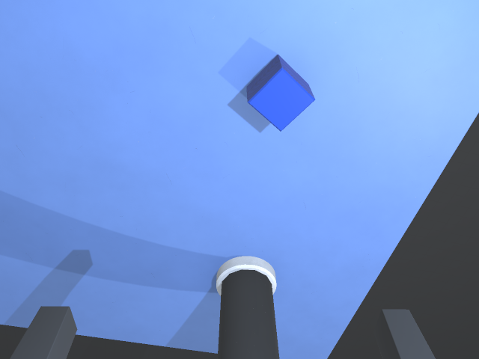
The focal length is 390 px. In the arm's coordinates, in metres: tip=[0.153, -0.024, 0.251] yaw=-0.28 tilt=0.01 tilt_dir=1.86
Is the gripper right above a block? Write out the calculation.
Block: pixel (279, 93)
Spot straight below the gripper: (234, 53)
Offset right in the picture ≈ 0.046 m
Offset up in the picture ≈ -0.024 m
Picture right, in the arm's axes = (cos(yaw), sin(yaw)) = (cos(-0.28), sin(-0.28)) = (0.961, -0.276)
Picture up, in the arm's axes = (-sin(yaw), cos(yaw)) = (0.276, 0.961)
Move = offset right × picture right + offset up × picture up = 0.046 × (0.961, -0.276) + (-0.024) × (0.276, 0.961) = (0.038, -0.036) m
New position = tip + move = (0.153, -0.024) + (0.038, -0.036) = (0.191, -0.060) m
Distance to move = √(0.038² + (-0.036)²) = 0.052 m
Lined up (within 0.02 m)? 0.052 ≥ 0.02, so no
